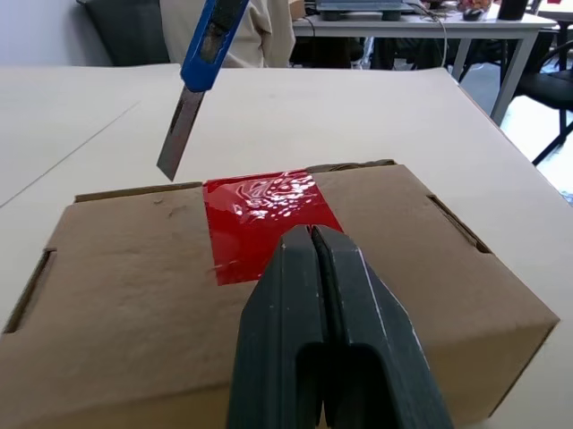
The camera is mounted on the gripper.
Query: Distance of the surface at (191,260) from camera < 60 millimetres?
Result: no
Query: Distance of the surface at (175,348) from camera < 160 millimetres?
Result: yes
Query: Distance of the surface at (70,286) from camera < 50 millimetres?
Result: no
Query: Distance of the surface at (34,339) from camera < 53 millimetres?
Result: no
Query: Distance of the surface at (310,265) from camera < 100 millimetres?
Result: yes
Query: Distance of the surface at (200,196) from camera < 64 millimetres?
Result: no
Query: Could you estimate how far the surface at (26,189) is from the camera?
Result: Depth: 310 millimetres.
